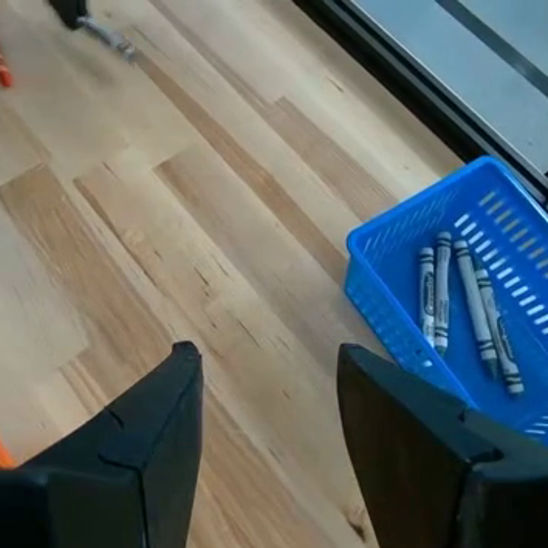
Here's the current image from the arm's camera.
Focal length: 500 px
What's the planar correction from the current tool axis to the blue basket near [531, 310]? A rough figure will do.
17 cm to the right and 7 cm down.
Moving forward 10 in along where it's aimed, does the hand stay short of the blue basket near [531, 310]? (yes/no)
No.
